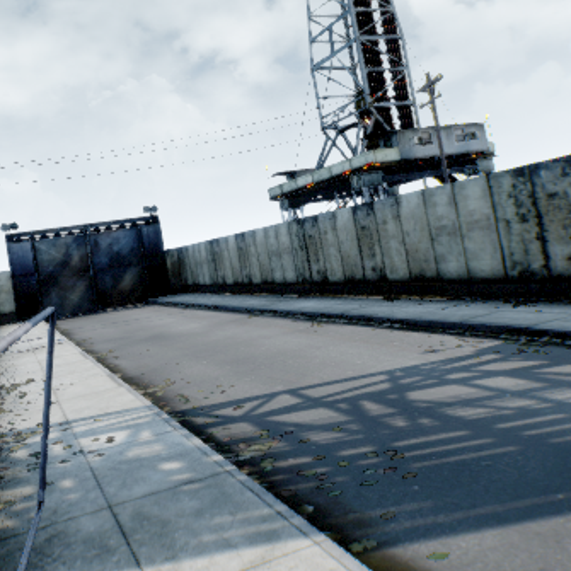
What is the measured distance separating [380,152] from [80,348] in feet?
70.5

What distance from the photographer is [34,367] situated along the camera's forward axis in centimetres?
1528

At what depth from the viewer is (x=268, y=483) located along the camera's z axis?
6437mm

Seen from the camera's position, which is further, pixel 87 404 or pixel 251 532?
pixel 87 404

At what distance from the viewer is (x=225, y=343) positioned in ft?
53.5

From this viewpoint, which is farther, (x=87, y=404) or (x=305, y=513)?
(x=87, y=404)

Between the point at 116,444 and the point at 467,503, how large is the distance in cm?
451

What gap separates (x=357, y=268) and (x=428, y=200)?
464cm

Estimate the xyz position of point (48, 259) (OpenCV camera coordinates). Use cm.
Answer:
(-1663, -172, 3595)

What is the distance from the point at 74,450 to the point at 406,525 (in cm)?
461

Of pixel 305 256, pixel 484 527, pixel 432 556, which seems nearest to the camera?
pixel 432 556

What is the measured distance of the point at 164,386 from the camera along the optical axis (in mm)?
11782

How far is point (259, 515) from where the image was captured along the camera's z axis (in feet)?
17.3

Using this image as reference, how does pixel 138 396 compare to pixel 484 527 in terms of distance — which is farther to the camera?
pixel 138 396

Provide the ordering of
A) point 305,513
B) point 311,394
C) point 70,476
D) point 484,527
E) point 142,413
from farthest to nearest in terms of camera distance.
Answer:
1. point 311,394
2. point 142,413
3. point 70,476
4. point 305,513
5. point 484,527

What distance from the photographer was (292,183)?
41028 millimetres

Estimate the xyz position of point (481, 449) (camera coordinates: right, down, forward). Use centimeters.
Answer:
(211, 180, 686)

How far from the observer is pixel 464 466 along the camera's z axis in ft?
21.1

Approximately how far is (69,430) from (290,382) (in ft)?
13.8

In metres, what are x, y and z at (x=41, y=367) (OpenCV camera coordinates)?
(-7.10, 2.40, 15.12)

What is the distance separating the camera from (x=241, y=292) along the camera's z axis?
3140cm

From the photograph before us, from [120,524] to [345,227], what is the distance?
17.6m

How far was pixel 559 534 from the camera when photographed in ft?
16.5
